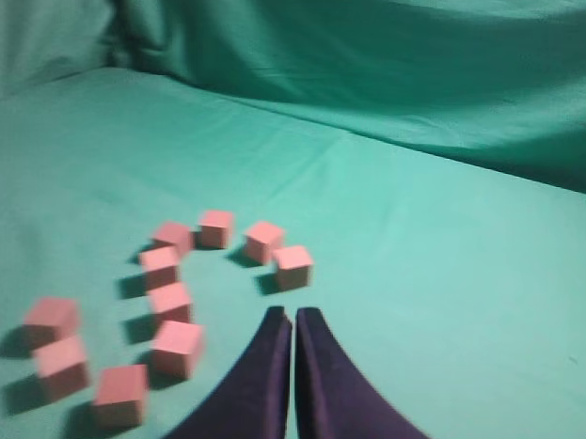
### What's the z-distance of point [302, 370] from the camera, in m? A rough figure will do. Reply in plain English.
In camera coordinates, point [302, 370] has a depth of 0.10 m.

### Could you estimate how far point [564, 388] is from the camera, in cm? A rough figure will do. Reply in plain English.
Looking through the camera, point [564, 388] is about 38 cm away.

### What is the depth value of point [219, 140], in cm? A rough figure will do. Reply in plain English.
The camera is separated from point [219, 140] by 74 cm.

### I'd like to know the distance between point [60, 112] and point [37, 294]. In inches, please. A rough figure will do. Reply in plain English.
The actual distance between point [60, 112] and point [37, 294] is close to 19 in.

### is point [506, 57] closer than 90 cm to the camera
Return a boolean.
True

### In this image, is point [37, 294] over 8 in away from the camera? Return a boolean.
True

